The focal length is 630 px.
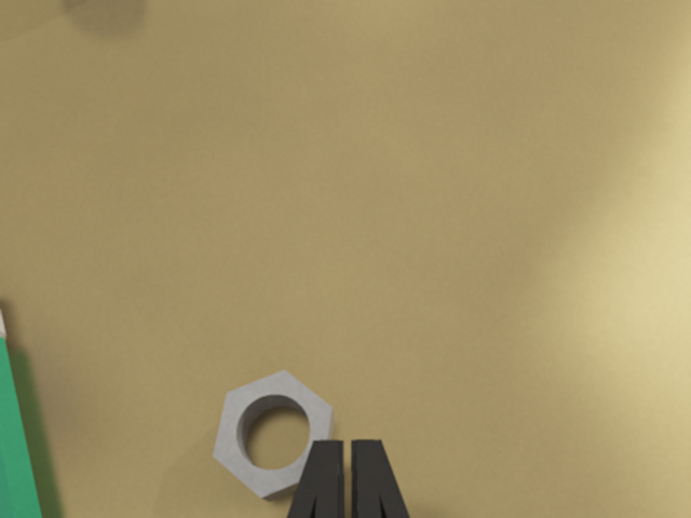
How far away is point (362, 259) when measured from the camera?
0.113 metres

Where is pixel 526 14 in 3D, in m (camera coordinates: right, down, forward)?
(0.039, -0.053, 0.136)

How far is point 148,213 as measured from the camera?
11.8 cm

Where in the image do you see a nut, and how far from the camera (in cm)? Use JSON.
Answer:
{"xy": [245, 413], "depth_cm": 9.5}

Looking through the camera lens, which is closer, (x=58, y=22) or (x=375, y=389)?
(x=375, y=389)

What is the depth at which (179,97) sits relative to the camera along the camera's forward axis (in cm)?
12.9

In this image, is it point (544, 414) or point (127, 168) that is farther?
point (127, 168)

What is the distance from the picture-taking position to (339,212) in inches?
4.60

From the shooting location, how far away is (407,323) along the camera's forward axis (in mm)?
107

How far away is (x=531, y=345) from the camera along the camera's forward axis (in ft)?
0.344

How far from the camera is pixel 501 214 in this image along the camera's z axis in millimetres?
115

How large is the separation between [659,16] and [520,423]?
94 mm

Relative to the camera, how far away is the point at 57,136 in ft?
0.414

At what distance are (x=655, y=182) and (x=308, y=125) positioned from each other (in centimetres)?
6.7

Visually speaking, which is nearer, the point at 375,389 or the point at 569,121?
the point at 375,389

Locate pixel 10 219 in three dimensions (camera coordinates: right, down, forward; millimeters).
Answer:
(-63, -7, 119)

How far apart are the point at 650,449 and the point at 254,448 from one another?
6.2 cm
